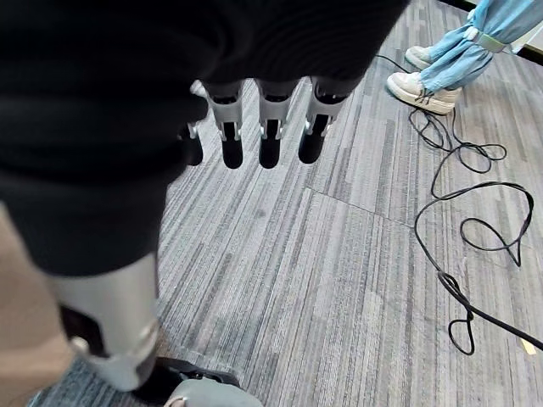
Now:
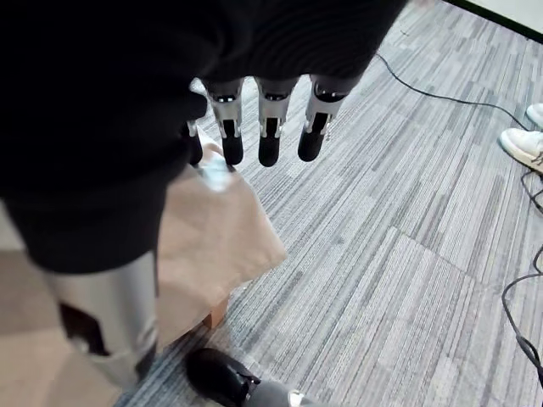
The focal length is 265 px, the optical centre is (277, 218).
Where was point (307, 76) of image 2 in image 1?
on the gripper
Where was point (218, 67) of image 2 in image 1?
on the gripper
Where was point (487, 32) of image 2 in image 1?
out of view
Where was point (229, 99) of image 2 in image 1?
on the gripper
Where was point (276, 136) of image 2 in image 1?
on the gripper
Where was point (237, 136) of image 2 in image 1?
on the gripper
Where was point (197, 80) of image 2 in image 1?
on the gripper
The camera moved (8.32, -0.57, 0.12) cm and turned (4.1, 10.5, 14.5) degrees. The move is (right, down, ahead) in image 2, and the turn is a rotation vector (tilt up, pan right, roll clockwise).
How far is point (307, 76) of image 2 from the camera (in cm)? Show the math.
Same point in image 1: it moves with the camera, so can't triangulate
Depth ≈ 7.7 cm
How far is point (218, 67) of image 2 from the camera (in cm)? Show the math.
Same point in image 1: it moves with the camera, so can't triangulate
Depth ≈ 7.7 cm
